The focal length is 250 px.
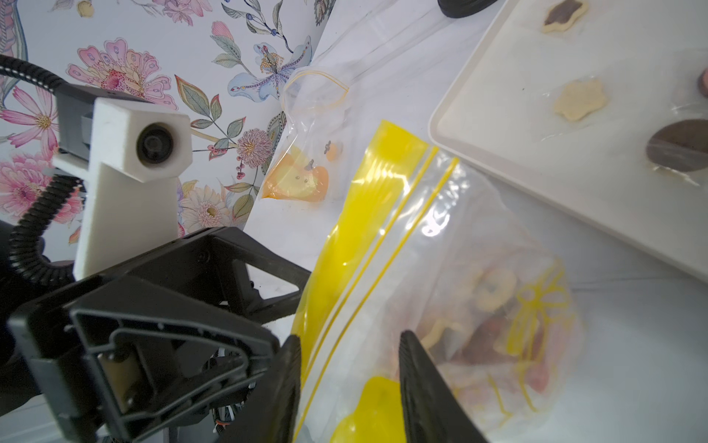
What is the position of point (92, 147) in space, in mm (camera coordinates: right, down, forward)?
(-107, -25, 105)

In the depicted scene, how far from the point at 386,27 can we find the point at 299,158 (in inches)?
9.92

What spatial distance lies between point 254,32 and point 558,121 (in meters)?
0.592

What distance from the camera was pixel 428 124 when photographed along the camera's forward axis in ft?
0.914

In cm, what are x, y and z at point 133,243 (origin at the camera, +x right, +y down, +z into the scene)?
(-11.3, 1.5, 13.1)

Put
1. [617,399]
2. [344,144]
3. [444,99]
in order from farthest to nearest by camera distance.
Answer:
[344,144] → [444,99] → [617,399]

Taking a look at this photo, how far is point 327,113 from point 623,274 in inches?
16.20

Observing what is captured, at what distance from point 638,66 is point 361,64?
13.81 inches

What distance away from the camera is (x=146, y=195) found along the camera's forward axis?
12.8 centimetres

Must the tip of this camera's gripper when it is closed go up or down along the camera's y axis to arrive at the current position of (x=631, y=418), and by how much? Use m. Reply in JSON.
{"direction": "down", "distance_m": 0.060}

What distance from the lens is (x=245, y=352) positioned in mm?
97

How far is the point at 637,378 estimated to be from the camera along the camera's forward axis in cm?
14.5

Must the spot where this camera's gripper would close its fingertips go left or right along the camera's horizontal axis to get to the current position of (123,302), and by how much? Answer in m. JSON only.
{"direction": "left", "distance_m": 0.089}

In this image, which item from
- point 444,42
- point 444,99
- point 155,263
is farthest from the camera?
point 444,42

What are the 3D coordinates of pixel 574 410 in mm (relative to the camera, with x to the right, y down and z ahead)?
(146, 118, 159)

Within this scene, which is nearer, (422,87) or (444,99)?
(444,99)

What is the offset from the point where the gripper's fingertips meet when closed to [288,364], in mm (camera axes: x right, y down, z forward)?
(-19, -5, -16)

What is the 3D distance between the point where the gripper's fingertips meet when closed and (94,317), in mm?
100

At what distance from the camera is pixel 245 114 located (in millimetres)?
584

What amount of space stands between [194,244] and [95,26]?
51.7cm

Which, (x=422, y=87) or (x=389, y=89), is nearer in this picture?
(x=422, y=87)

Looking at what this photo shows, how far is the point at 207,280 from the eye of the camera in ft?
0.497

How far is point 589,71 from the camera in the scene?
7.77 inches

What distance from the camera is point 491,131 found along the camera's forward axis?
239 mm

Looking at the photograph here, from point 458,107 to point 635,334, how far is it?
21.9 cm

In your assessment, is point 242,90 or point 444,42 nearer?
point 444,42

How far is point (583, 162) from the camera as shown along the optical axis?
185 mm
